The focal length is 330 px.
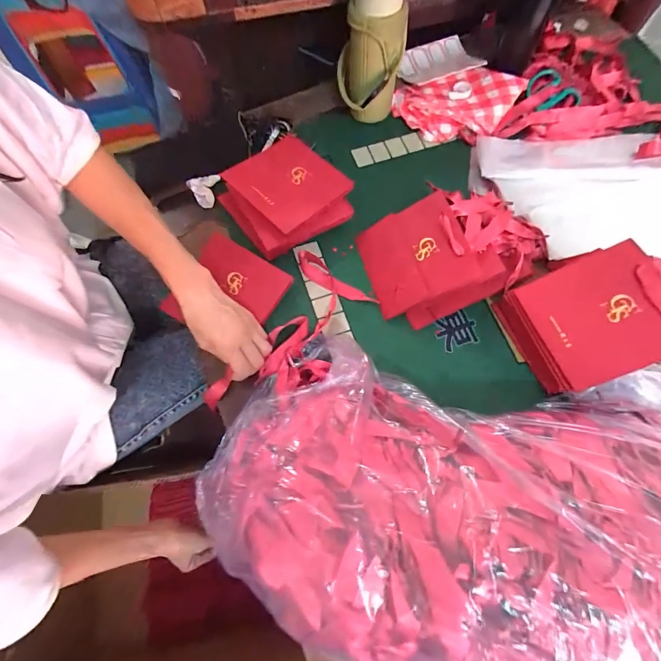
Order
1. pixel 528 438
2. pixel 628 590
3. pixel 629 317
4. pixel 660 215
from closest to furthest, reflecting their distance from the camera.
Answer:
pixel 628 590, pixel 528 438, pixel 629 317, pixel 660 215

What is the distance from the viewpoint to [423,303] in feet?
1.498

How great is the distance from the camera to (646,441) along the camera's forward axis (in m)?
0.327

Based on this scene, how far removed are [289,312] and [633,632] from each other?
1.424 feet

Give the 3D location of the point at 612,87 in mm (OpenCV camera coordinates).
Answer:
(481, -415, 571)

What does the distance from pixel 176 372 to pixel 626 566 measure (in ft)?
1.704

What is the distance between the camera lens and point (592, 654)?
246 mm

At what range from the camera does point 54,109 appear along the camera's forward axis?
0.331 meters

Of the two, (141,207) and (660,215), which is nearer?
(141,207)

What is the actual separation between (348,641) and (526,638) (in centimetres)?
13.9

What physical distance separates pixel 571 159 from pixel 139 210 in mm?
642

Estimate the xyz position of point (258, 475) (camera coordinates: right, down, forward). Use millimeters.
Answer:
(-74, 147, 340)

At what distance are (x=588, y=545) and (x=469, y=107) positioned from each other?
621 millimetres

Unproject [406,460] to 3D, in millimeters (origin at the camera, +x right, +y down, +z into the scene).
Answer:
(75, 128, 328)

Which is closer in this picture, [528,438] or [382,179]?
[528,438]

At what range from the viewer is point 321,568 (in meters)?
0.290

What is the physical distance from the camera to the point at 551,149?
546mm

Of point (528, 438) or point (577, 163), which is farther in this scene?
point (577, 163)

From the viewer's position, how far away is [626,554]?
0.847ft

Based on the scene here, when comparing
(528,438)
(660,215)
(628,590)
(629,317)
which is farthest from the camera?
(660,215)

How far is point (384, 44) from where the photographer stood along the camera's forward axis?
46.9cm

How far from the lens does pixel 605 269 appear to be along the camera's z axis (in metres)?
0.396

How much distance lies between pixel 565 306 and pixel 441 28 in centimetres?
52.9
